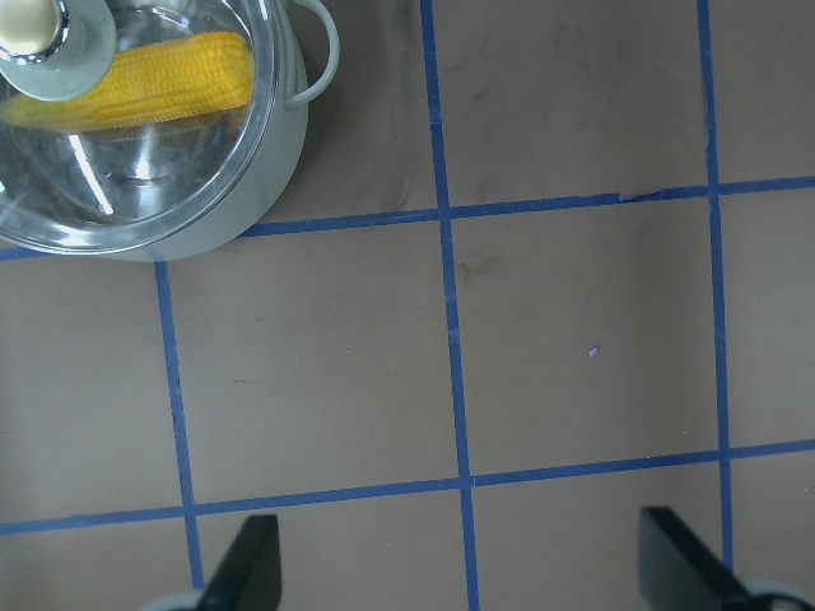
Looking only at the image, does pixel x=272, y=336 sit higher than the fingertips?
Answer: Yes.
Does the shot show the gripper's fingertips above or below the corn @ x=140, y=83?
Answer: In the shot, the gripper's fingertips are below the corn @ x=140, y=83.
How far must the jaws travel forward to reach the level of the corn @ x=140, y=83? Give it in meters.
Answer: Close to 0.255 m.
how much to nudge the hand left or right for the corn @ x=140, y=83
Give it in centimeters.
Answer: For the corn @ x=140, y=83: 19.5 cm left.
